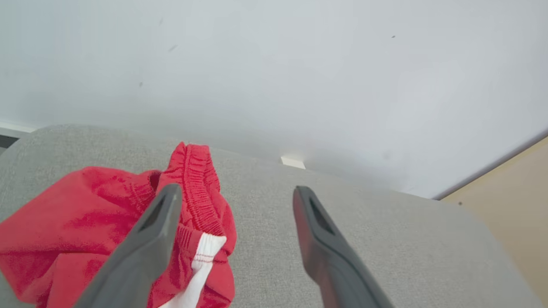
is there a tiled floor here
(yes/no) no
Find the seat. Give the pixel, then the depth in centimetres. column 392, row 216, 45.1 centimeters
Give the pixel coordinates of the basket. I can't tell, because I don't see any basket.
